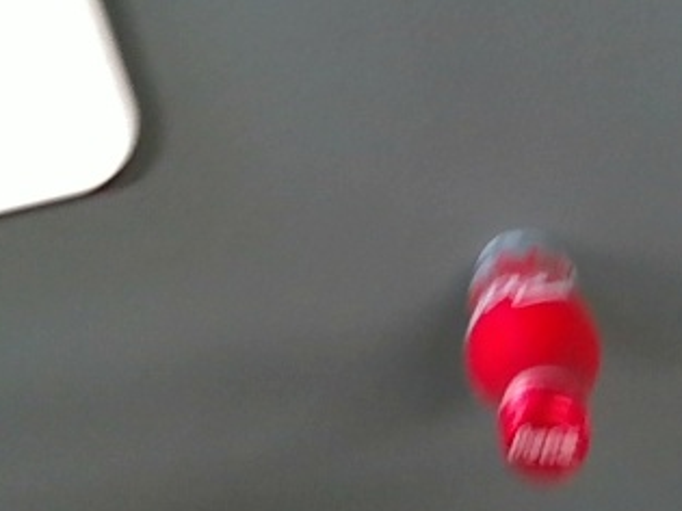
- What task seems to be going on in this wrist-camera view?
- The robot may be moving toward something on the grey surface to pick it up, though no grasp is visible yet.
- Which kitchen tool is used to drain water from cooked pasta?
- A colander
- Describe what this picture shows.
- A blurry view from above shows a small red bottle with a red cap on a grey surface, with the rounded corner of a white object at the upper left.
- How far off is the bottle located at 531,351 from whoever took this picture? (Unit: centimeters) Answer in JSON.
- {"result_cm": 27.2}
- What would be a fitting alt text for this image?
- Blurred overhead shot of a red-capped bottle on a grey surface near a white rounded corner.
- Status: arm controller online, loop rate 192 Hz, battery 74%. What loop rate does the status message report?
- The reported loop rate is 192 Hz.
